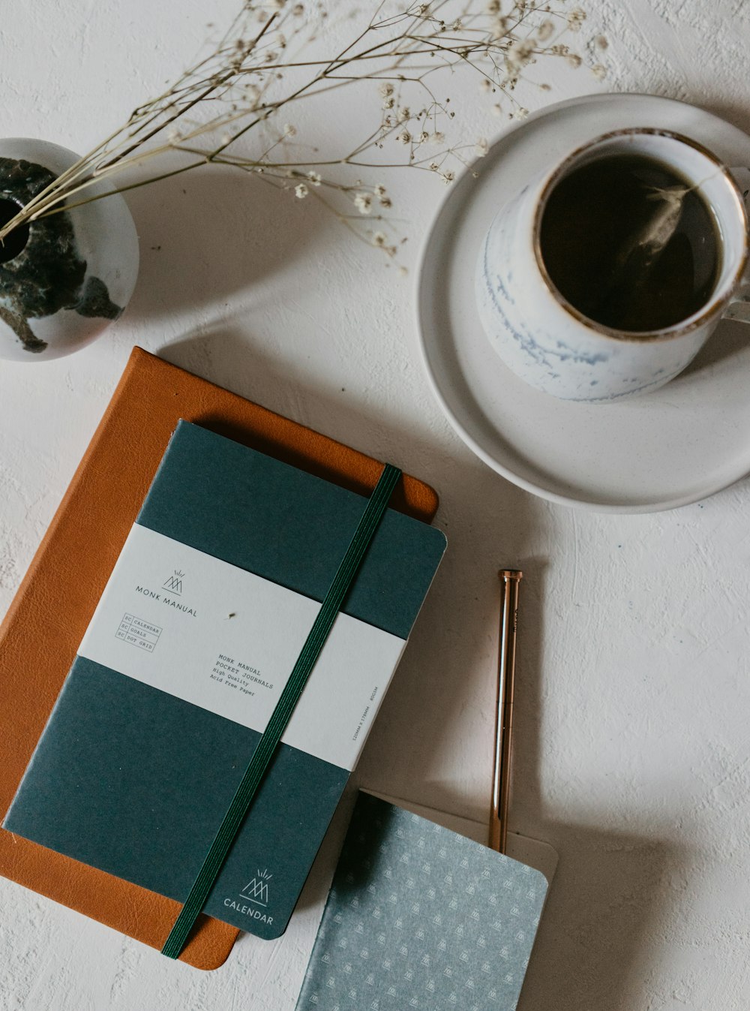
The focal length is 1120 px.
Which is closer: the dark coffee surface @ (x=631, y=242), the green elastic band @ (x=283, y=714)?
the dark coffee surface

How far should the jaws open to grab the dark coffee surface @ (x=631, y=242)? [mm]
55 mm

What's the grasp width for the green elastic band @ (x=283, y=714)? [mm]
6 mm

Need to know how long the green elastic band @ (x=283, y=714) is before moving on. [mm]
182 mm

